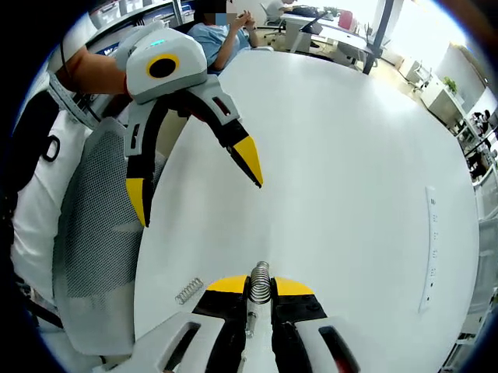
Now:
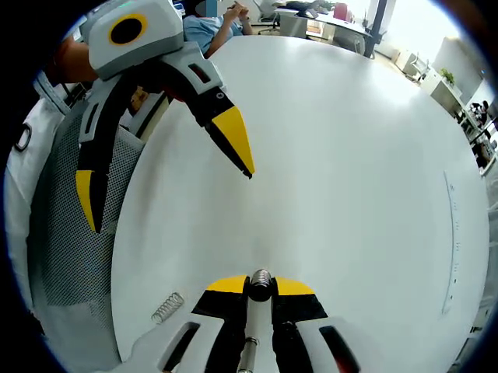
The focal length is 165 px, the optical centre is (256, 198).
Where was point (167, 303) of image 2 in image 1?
[188, 287]
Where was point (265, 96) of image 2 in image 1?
[271, 117]
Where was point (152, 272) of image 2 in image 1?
[176, 263]
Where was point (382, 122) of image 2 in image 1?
[373, 140]
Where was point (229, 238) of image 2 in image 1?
[241, 237]
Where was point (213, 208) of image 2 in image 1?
[229, 213]
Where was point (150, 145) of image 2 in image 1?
[172, 156]
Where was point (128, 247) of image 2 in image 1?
[155, 243]
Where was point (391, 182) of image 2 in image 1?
[374, 195]
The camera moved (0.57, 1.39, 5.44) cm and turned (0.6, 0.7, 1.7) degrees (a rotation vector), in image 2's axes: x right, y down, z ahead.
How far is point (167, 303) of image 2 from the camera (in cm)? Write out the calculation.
In image 1: (188, 287)
Lens distortion: too large to triangulate
Estimated depth ~ 13.8 cm
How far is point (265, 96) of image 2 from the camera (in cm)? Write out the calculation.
In image 1: (271, 117)
Lens distortion: too large to triangulate
Estimated depth ~ 22.1 cm
